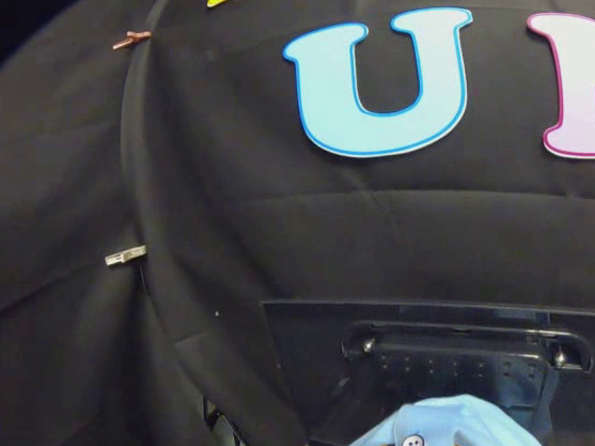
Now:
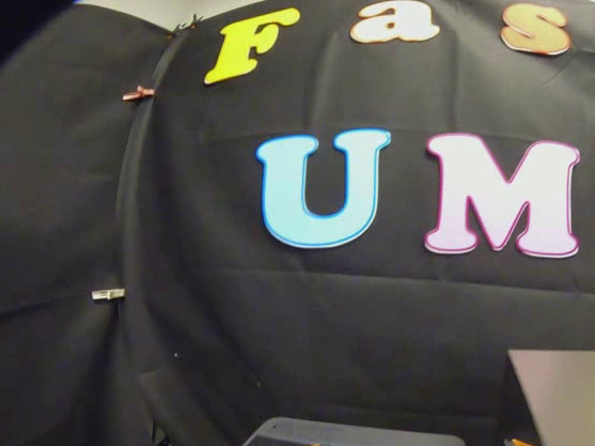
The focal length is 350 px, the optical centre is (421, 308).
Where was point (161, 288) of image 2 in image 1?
[188, 237]
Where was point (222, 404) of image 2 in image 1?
[279, 369]
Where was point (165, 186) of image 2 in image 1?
[174, 117]
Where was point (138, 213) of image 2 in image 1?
[148, 155]
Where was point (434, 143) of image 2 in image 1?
[537, 21]
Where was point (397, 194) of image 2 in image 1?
[492, 84]
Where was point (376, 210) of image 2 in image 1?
[467, 100]
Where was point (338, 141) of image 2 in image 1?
[397, 23]
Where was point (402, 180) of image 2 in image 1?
[496, 67]
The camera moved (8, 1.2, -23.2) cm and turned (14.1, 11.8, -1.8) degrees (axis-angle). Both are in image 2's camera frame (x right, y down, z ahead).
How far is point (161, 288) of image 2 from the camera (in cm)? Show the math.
Same point in image 1: (188, 237)
Lens distortion: too large to triangulate
Estimated depth: about 80.0 cm
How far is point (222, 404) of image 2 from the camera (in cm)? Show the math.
Same point in image 1: (279, 369)
Lens distortion: too large to triangulate
Estimated depth: about 88.7 cm
